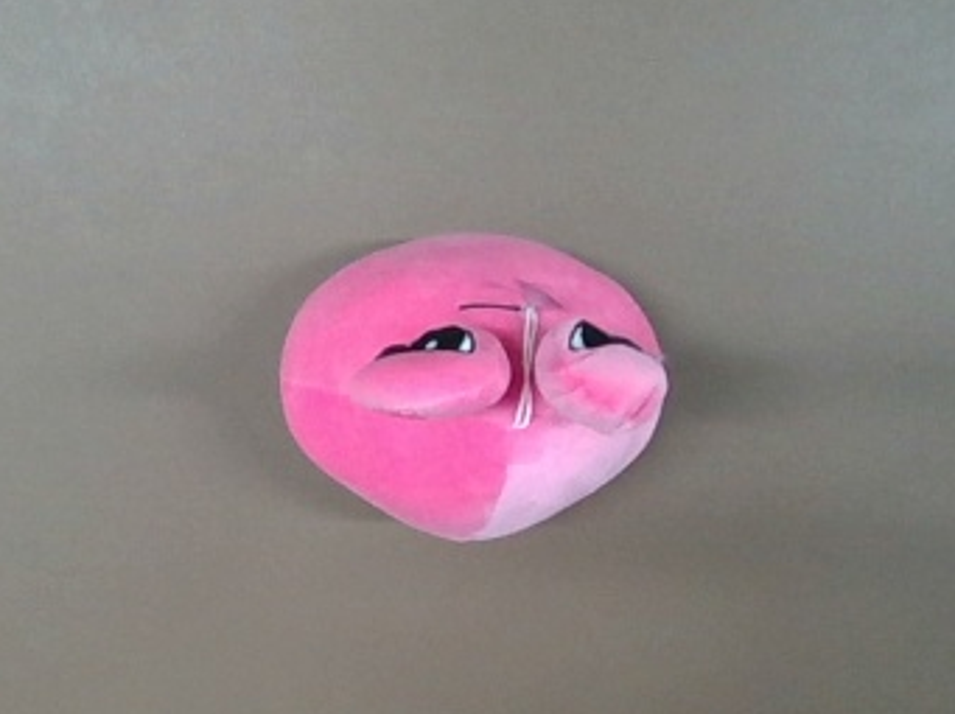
(1) width of the pink toy seen at (471, 373)? (in cm) Format: JSON
Solution: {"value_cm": 16.3}
(2) What distance is the pink toy seen at (471, 373) from the camera at? (in cm) Format: JSON
Solution: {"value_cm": 41.1}
